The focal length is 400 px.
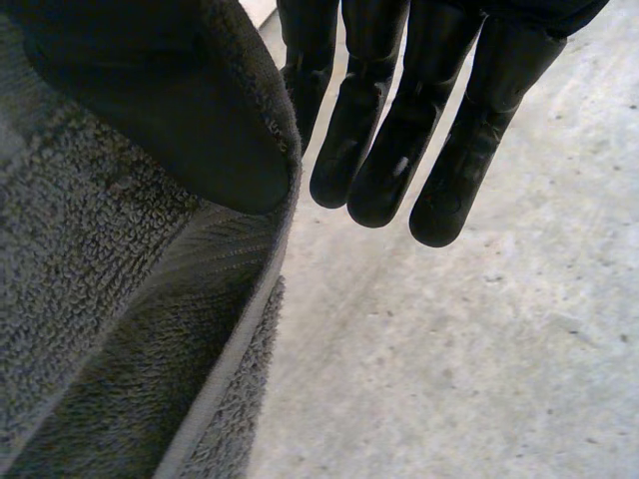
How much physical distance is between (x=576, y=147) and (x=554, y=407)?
16.86 inches

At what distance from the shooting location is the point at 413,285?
0.668 meters

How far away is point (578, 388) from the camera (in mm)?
559

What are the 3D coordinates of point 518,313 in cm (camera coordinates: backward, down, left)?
(-61.1, 12.1, -31.7)

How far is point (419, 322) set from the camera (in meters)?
0.646

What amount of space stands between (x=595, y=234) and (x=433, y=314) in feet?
0.933

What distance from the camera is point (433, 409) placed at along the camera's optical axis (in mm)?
600

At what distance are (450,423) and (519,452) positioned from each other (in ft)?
0.317

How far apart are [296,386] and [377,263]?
0.831 feet

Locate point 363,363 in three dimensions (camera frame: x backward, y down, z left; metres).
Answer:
(-0.649, 0.211, -0.079)

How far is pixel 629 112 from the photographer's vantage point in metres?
0.665

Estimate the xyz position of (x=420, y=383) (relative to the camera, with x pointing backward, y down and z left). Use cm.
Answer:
(-61.7, 23.2, -16.5)

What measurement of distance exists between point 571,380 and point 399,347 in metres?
0.248

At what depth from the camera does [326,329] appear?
0.683 m

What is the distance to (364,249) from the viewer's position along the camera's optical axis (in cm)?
71.2

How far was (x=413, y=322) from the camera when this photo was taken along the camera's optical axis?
0.649 metres

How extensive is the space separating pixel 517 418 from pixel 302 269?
41.3 centimetres

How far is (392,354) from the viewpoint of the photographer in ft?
2.104
